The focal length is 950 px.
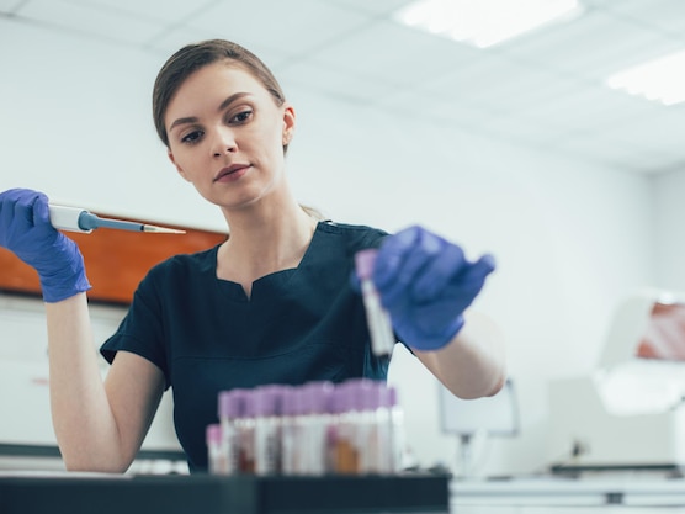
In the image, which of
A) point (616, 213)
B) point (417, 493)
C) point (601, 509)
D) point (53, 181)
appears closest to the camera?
point (417, 493)

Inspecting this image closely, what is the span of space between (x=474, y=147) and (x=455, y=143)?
13cm

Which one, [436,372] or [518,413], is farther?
[518,413]

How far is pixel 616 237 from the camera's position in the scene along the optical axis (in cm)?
574

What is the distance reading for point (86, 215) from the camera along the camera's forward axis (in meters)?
1.07

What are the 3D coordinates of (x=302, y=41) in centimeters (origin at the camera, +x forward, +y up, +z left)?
(400, 91, 17)

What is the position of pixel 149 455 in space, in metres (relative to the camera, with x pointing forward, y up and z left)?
(2.57, -0.54, 0.52)

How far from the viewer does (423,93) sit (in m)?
4.60

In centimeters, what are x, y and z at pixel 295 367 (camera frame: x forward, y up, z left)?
(119, -14, 6)

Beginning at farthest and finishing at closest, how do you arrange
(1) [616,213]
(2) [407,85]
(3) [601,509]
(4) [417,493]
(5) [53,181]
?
(1) [616,213], (2) [407,85], (5) [53,181], (3) [601,509], (4) [417,493]

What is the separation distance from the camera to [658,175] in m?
6.01

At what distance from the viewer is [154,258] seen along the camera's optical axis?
2661 mm

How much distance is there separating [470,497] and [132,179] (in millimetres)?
1895

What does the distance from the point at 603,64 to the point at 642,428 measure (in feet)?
5.31

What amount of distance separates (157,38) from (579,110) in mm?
2188

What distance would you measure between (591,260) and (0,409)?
3.96 metres

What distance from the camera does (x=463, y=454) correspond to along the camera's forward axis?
13.9 feet

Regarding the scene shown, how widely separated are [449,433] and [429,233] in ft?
11.2

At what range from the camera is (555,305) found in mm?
5288

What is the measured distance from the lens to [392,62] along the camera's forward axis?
4.23 meters

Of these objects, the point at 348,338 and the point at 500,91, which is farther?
the point at 500,91

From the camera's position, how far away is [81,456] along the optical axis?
3.96ft

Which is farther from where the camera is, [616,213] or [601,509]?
[616,213]
